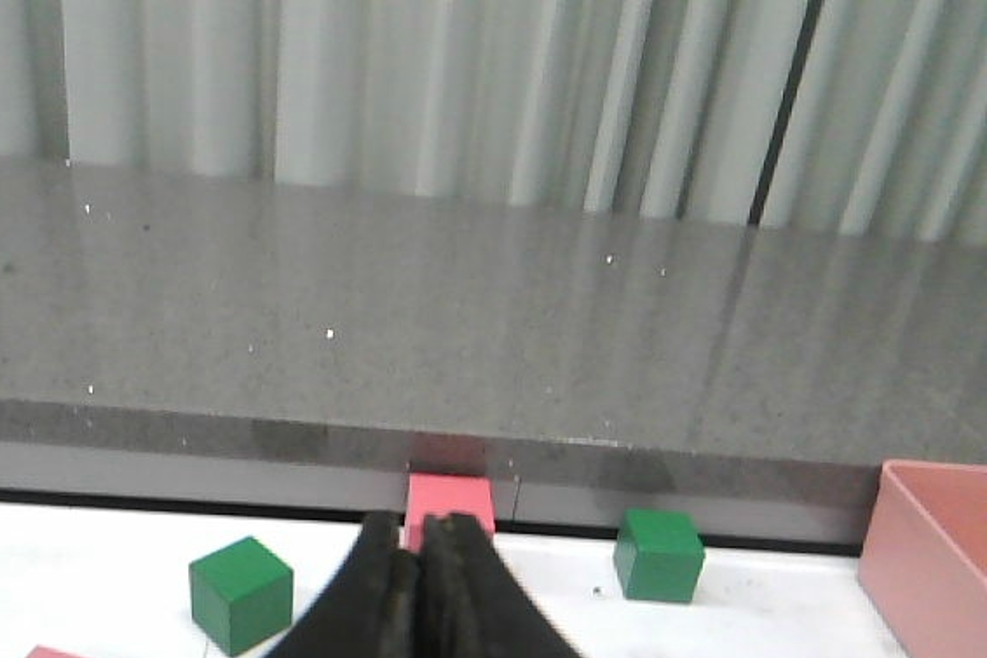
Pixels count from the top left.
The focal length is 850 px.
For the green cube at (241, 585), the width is 2.9 inches.
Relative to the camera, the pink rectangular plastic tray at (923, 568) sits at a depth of 23.0 inches.
